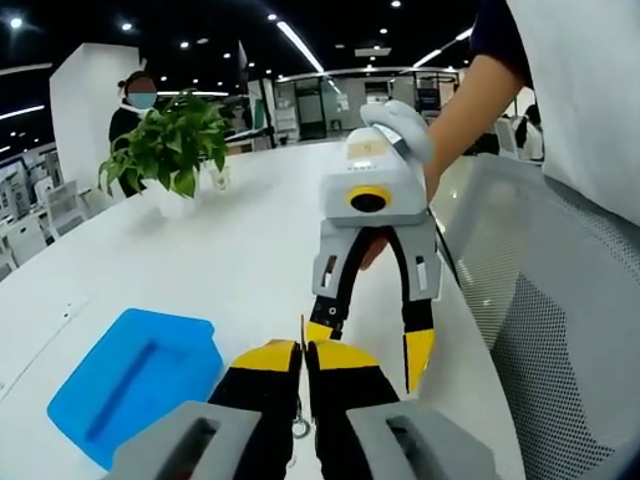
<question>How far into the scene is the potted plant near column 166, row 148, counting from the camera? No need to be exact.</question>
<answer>The depth is 0.53 m.</answer>
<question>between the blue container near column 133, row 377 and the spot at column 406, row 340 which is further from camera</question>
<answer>I'd go with the blue container near column 133, row 377.</answer>
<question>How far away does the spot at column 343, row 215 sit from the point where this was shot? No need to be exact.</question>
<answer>0.19 m.</answer>
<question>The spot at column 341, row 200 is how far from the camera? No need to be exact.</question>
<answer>I'd estimate 0.17 m.</answer>
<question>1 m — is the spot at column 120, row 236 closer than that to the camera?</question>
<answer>Yes.</answer>
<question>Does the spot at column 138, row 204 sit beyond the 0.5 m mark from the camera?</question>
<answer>Yes.</answer>
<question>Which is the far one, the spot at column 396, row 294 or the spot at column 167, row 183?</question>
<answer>Probably the spot at column 167, row 183.</answer>
